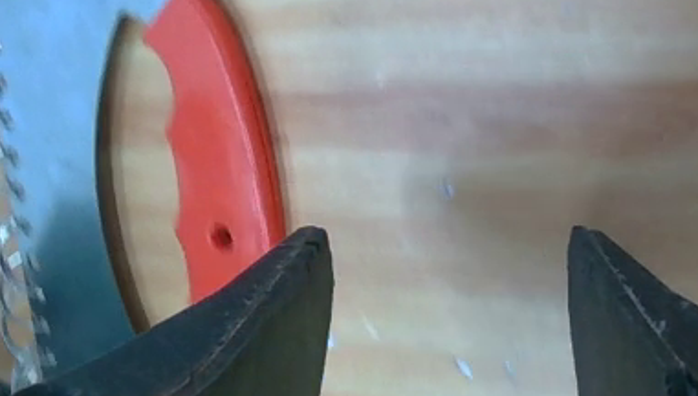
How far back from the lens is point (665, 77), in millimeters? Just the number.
131
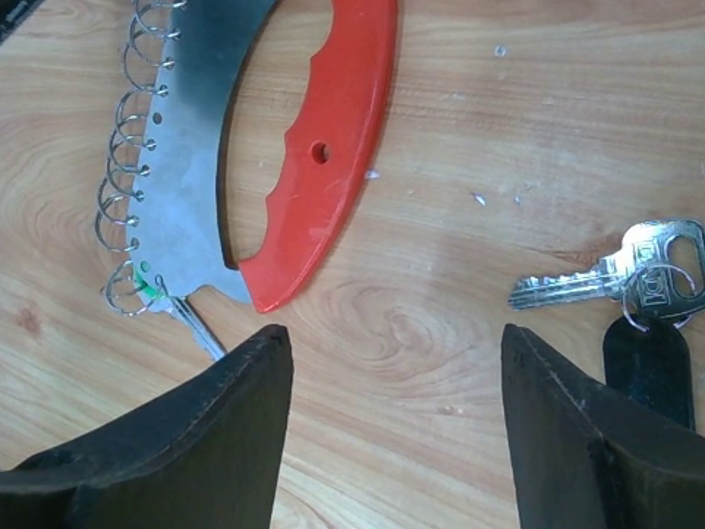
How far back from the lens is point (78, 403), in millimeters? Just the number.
293
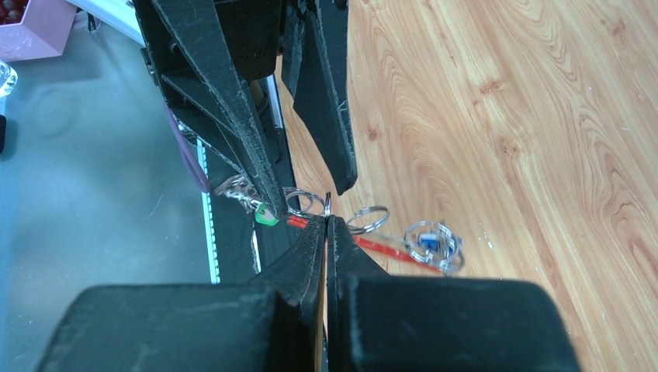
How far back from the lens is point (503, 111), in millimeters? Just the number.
429
